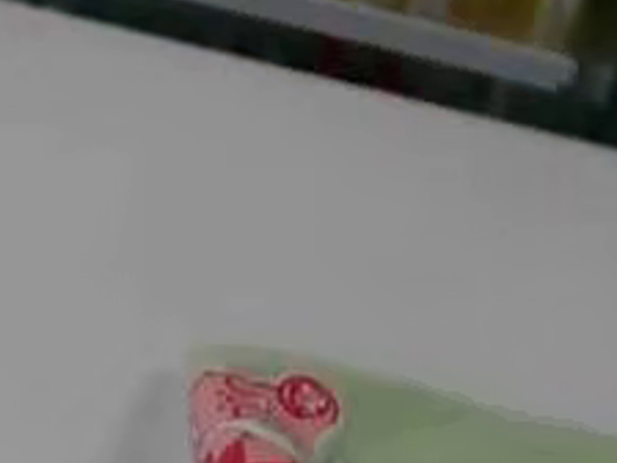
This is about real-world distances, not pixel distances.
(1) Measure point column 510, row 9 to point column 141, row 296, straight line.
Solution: 903 millimetres
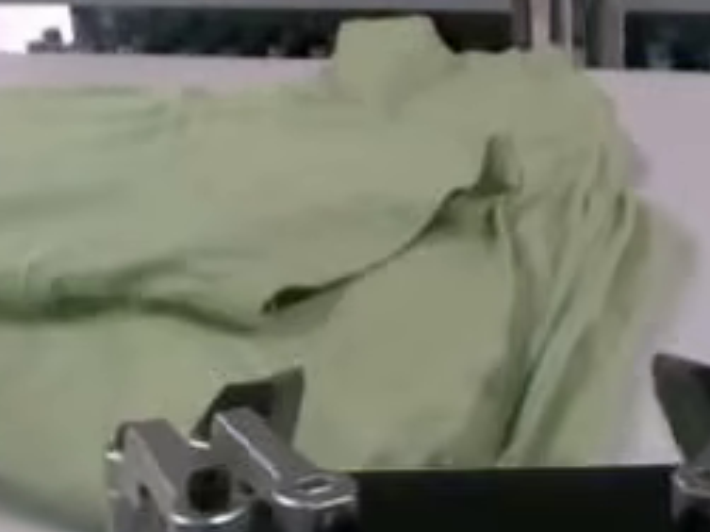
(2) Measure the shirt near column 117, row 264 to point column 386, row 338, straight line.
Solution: 116 millimetres
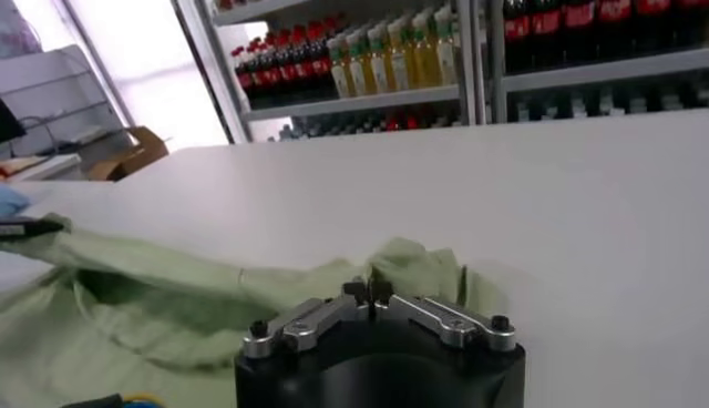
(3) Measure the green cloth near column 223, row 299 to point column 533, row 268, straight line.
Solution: 281 millimetres
